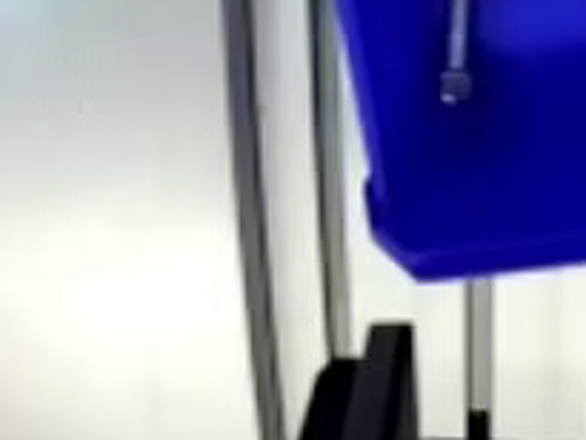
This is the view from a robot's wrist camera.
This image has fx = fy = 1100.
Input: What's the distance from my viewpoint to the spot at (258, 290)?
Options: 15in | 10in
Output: 15in
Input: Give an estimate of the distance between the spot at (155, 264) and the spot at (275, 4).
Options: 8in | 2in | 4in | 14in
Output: 4in
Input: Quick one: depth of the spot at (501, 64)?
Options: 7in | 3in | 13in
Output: 13in
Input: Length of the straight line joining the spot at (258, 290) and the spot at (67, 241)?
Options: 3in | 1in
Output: 3in
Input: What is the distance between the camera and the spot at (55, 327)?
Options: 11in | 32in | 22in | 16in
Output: 16in
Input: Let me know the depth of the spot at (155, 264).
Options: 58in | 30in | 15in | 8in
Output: 15in
